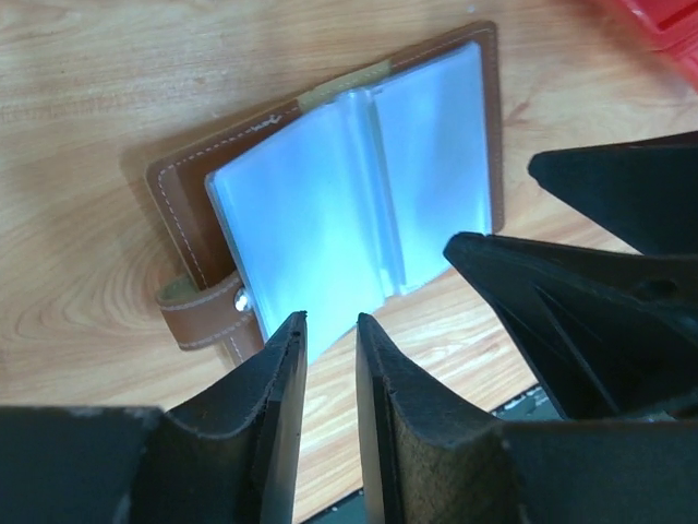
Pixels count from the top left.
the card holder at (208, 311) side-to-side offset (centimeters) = 4 to the left
